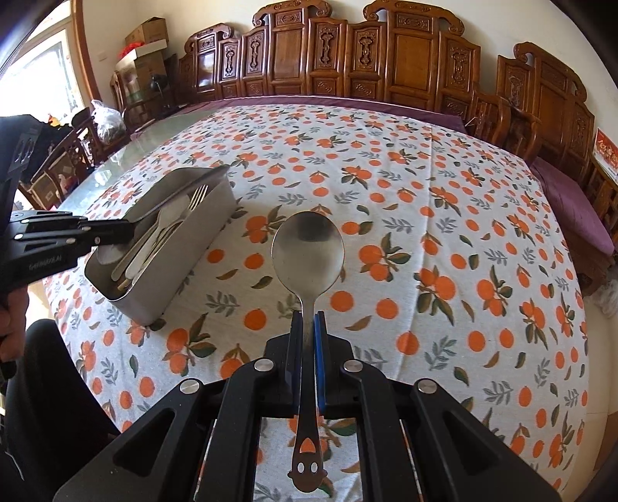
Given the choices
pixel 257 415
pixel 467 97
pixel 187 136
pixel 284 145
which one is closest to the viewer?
pixel 257 415

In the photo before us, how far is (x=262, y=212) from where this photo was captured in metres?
0.299

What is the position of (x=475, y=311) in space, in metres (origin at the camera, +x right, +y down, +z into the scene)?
(0.167, 0.051, 0.191)

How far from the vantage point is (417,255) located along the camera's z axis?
239 mm

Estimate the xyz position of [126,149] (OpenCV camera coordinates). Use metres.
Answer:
(-0.691, -0.423, 0.636)

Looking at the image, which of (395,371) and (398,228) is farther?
(398,228)

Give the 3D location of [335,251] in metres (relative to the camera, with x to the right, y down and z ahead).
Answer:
(0.017, -0.005, 0.141)

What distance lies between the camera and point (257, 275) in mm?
238

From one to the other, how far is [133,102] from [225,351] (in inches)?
84.11

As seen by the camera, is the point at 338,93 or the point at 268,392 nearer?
the point at 268,392

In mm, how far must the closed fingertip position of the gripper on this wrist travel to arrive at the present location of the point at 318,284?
25

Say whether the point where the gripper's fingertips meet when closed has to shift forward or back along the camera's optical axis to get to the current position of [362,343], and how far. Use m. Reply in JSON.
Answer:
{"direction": "forward", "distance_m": 0.058}

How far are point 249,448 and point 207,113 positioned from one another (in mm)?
951

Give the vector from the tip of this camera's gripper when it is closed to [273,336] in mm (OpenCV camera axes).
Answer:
(-31, 29, 68)

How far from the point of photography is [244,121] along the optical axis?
1.842 ft

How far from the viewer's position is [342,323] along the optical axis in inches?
7.89

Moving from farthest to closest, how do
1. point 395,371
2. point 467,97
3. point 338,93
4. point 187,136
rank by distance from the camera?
point 338,93 > point 467,97 > point 187,136 > point 395,371

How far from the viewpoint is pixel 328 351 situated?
88 mm

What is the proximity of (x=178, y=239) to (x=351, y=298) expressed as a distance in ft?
0.593

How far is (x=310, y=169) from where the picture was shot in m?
0.356

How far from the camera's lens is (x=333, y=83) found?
3.395 ft

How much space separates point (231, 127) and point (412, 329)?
61.9 centimetres

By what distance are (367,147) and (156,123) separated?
5.180 ft

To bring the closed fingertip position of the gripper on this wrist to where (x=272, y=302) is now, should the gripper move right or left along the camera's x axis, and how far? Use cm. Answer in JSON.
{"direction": "left", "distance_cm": 3.4}

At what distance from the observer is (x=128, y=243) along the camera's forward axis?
165 mm

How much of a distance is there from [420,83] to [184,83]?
177.4cm

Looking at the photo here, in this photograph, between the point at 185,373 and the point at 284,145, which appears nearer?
the point at 185,373
